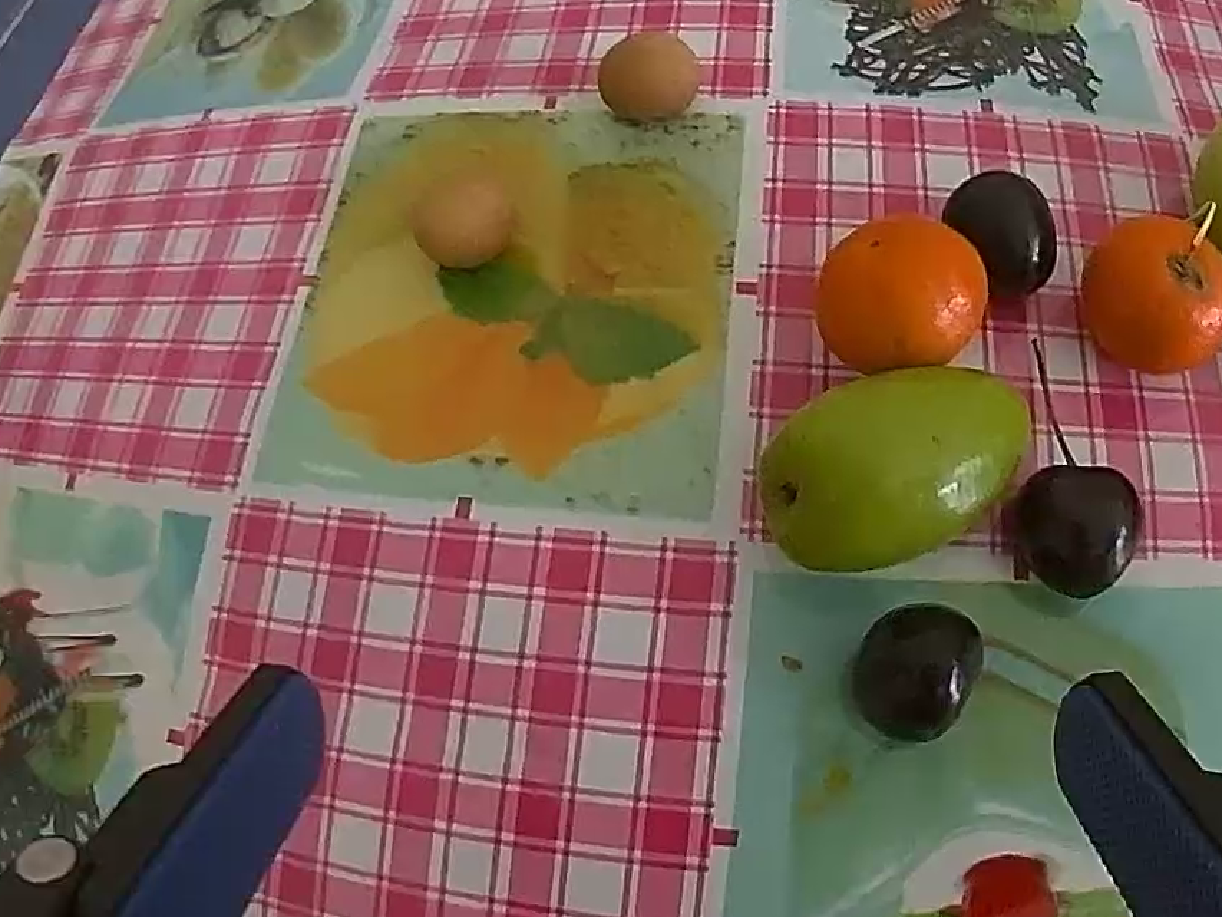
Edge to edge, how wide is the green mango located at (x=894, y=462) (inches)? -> ~1.4 inches
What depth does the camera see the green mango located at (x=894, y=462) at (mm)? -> ~157 millimeters
